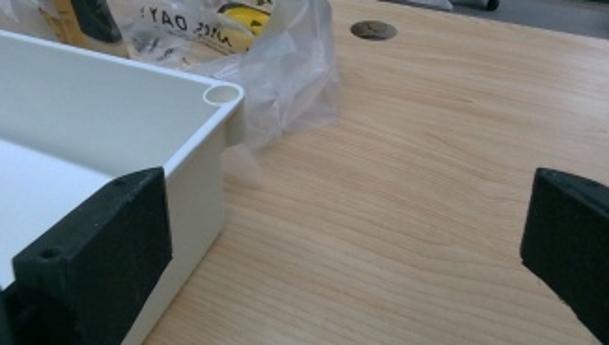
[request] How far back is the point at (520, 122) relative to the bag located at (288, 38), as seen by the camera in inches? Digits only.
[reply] 1.8
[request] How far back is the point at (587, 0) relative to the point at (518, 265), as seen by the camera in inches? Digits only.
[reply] 36.9
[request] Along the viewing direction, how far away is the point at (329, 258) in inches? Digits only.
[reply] 8.6
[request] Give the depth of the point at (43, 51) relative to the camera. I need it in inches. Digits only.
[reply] 8.9
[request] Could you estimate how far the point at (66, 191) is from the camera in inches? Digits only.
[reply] 9.9
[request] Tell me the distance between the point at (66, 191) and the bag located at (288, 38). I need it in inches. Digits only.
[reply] 6.6
